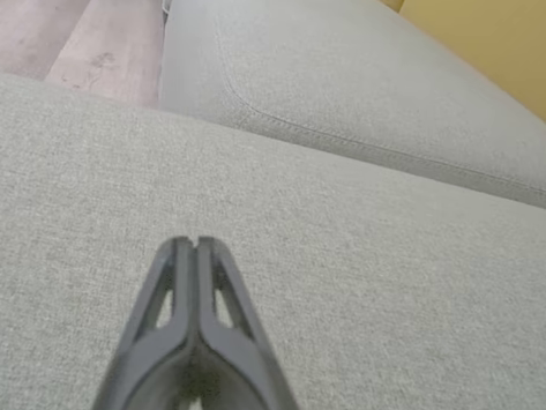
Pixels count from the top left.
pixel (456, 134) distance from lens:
68.6 centimeters.
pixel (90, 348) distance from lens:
19.0 centimeters.
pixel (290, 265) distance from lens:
27.2 centimeters.
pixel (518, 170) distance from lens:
68.7 centimeters.
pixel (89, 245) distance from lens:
23.5 centimeters.
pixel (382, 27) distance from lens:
109.2 centimeters.
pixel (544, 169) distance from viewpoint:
70.8 centimeters.
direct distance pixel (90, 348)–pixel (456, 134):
58.1 centimeters.
